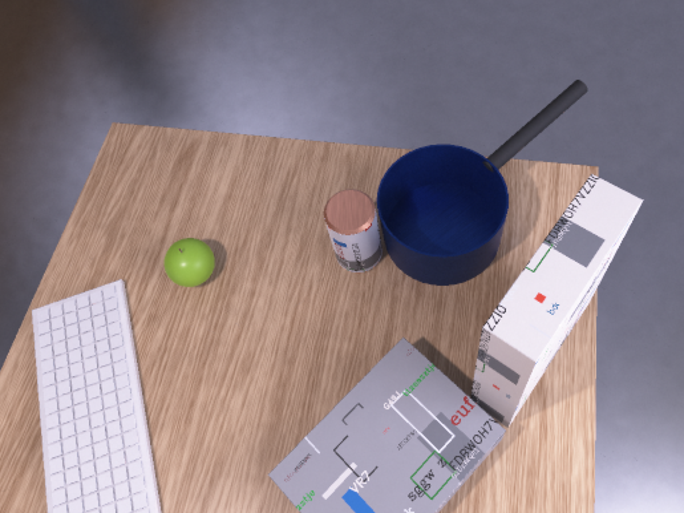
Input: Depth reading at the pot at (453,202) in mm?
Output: Maybe 939 millimetres.
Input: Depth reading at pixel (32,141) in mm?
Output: Maybe 2031 millimetres.
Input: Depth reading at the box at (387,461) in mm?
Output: Maybe 751 millimetres.
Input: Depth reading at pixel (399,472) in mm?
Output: Maybe 744 millimetres.
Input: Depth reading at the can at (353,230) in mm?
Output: Maybe 807 millimetres.
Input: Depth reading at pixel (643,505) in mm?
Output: Maybe 1379 millimetres.
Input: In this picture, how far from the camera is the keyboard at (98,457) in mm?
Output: About 836 millimetres from the camera.
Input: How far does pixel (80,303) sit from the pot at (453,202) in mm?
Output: I'd say 545 millimetres.
